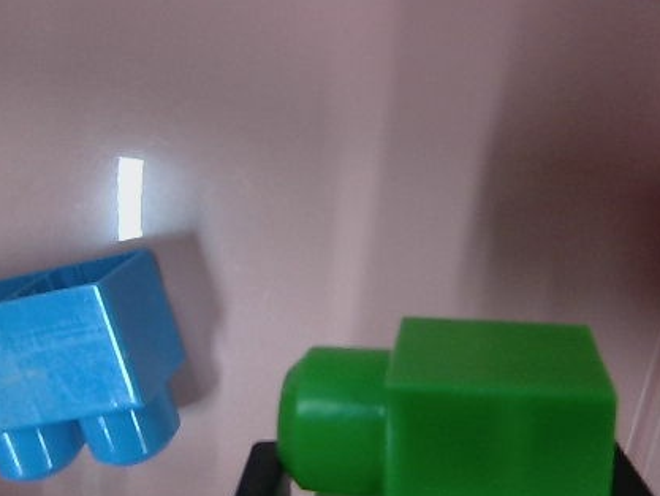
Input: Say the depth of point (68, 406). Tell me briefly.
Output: I'd say 0.213 m.
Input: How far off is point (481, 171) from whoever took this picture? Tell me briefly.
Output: About 0.209 m.
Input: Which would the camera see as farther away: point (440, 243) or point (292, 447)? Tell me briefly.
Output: Point (440, 243) is farther.
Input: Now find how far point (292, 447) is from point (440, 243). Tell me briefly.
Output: 0.098 m or so.
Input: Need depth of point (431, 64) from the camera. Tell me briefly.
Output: Roughly 0.203 m.
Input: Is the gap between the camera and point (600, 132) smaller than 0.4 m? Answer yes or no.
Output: Yes
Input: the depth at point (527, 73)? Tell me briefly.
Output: Around 0.199 m.
